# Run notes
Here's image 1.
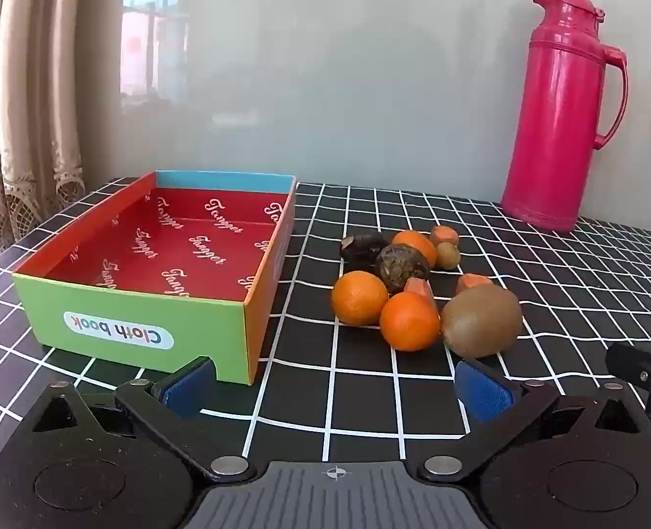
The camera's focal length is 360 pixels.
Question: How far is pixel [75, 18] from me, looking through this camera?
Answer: roughly 418 millimeters

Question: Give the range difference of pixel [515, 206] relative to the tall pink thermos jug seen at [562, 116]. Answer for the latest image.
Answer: roughly 93 millimeters

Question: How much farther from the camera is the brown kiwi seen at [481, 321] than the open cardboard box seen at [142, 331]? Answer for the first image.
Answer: roughly 34 millimeters

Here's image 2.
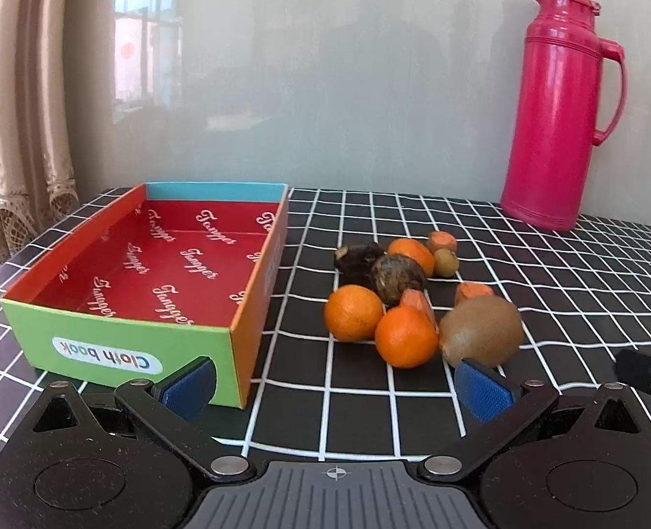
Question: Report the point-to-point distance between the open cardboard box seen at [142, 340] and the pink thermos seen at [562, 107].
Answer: roughly 540 millimeters

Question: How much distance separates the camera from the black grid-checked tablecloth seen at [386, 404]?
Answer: roughly 200 millimeters

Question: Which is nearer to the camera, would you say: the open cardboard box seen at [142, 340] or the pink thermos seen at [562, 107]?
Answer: the open cardboard box

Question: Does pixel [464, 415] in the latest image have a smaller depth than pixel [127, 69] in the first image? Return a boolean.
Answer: true

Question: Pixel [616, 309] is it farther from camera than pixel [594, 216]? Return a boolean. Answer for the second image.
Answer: false

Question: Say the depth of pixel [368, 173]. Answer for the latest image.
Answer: roughly 569 millimeters

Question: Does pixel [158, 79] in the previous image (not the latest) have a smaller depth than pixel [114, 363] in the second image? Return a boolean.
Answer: false

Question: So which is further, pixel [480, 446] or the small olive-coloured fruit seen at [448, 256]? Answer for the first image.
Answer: the small olive-coloured fruit seen at [448, 256]

